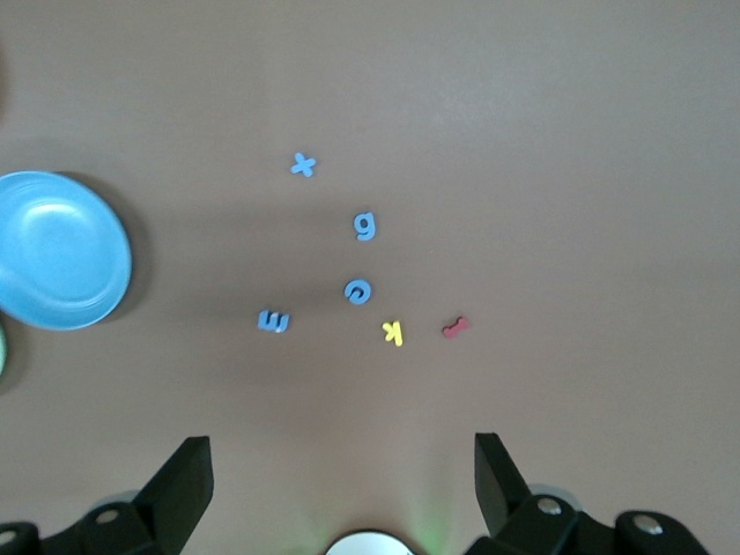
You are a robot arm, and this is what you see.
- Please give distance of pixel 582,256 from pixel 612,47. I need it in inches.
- 9.4 in
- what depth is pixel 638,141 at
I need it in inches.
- 20.5 in
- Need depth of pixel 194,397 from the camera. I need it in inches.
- 24.6 in
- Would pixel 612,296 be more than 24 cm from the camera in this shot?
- yep
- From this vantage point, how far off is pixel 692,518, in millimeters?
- 674 mm
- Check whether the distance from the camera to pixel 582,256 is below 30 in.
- yep
